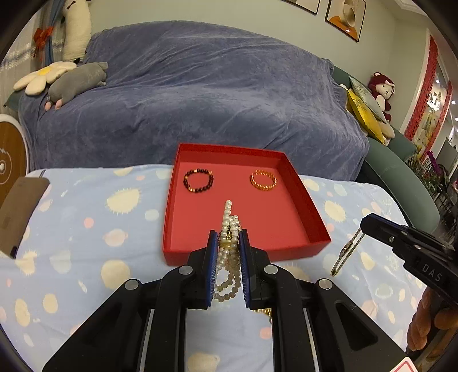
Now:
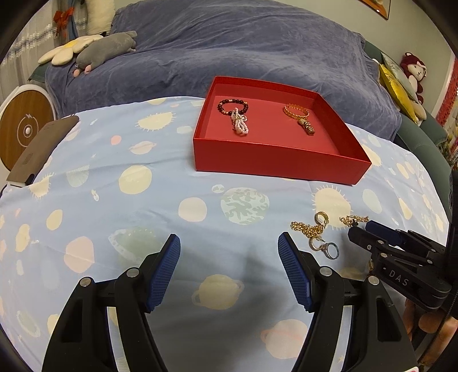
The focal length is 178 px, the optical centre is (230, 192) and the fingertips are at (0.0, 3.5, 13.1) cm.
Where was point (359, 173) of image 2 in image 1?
[319, 249]
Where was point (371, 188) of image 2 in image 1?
[333, 252]
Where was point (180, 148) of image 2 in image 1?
[150, 239]
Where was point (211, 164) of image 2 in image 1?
[181, 261]
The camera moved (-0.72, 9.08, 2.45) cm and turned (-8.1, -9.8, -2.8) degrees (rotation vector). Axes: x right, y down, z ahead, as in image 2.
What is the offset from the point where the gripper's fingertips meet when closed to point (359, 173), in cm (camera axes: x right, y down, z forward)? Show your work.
Same point in image 1: (319, 249)
Lens distortion: too large to triangulate
Estimated depth ≈ 20.4 cm
Right of the camera ≈ 18.5 cm
Down from the camera ≈ -2.7 cm
From the fingertips = (right, down, depth) - fingertips = (18.5, -2.7, 20.4) - (0.0, 3.5, 13.1) = (18.5, -6.2, 7.3) cm
Between the fingers? no
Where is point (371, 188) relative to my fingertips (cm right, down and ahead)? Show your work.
Same point in image 1: (333, 252)
Lens distortion: too large to triangulate
Estimated depth ≈ 23.2 cm
Right of the camera ≈ 24.1 cm
Down from the camera ≈ -0.7 cm
From the fingertips = (right, down, depth) - fingertips = (24.1, -0.7, 23.2) - (0.0, 3.5, 13.1) = (24.1, -4.2, 10.1) cm
Between the fingers? no
